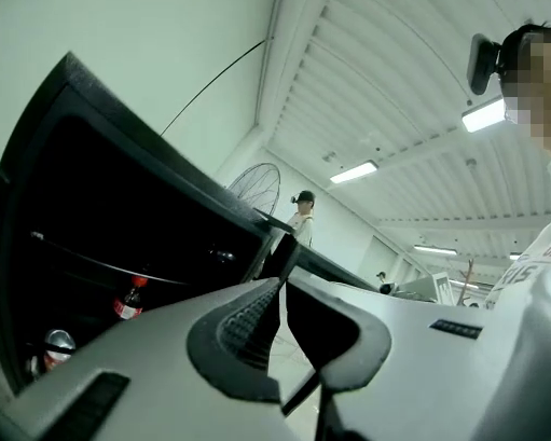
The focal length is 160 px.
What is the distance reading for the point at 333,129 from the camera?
2.21 m

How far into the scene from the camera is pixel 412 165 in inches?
72.27

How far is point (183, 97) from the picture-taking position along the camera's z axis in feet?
2.78

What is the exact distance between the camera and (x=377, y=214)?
3.70 meters

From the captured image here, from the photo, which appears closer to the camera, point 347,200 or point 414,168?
point 414,168

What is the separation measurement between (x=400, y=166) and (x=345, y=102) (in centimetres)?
119.8

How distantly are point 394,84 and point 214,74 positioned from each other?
1.70m

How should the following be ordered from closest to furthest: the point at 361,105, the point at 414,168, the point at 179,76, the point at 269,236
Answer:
the point at 269,236 < the point at 179,76 < the point at 361,105 < the point at 414,168

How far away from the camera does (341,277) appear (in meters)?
0.33

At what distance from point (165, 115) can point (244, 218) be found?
3.705 ft

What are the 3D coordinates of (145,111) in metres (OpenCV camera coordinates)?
(-0.760, -0.598, 0.661)

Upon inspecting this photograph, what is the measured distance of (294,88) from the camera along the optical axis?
1.83 m

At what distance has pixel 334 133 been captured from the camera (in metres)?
2.26

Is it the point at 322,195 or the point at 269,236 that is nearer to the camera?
the point at 269,236

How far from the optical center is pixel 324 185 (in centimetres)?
377.4

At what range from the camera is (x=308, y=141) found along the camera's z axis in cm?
283.5

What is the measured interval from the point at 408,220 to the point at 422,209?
2.145 feet

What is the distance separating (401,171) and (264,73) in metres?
2.44

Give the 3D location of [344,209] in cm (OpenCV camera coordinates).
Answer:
(176.5, -25.3, 395.7)

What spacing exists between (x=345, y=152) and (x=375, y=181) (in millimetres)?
821

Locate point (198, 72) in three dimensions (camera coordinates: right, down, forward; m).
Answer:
(-0.531, -0.977, 0.775)

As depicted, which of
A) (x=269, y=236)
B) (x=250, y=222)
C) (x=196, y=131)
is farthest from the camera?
(x=196, y=131)

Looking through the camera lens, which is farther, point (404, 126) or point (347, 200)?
point (347, 200)
